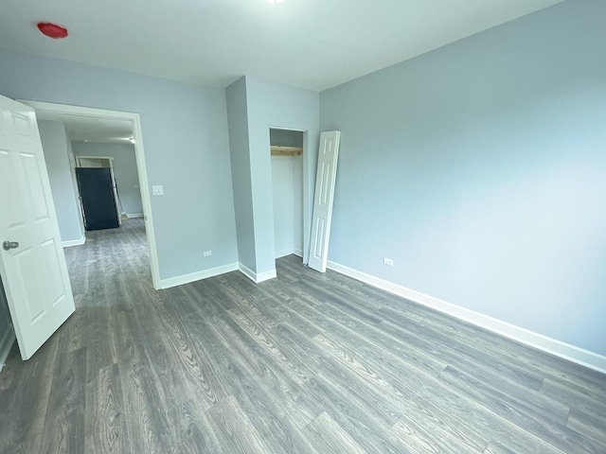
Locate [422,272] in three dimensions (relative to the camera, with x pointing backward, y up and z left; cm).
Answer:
(-294, -52, -136)

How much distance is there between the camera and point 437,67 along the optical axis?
253 centimetres

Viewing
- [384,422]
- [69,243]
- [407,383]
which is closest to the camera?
[384,422]

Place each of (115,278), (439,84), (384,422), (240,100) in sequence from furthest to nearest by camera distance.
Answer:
(115,278), (240,100), (439,84), (384,422)

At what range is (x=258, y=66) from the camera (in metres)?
2.86

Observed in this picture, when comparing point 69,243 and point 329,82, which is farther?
point 69,243

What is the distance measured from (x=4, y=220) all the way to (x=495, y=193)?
403 centimetres

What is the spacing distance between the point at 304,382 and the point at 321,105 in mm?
3558

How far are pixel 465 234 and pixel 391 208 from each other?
2.77 feet

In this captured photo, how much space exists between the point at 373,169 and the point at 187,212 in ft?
8.32

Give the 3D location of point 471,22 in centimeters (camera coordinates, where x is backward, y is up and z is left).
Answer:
(-208, 165, -135)

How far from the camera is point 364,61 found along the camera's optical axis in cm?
278

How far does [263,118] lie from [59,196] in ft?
16.9

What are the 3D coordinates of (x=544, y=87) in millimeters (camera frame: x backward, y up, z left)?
(-1971, 1064, -1843)

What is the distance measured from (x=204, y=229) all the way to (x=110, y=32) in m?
2.28

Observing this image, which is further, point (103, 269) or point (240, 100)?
point (103, 269)

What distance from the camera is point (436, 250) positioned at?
278cm

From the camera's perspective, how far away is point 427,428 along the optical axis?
1.55 metres

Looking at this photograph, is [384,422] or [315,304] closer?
[384,422]

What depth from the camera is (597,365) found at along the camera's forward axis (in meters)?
1.96

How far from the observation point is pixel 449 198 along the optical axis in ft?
8.55

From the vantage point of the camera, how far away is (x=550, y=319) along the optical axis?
7.03 ft

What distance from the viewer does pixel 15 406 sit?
5.64 ft
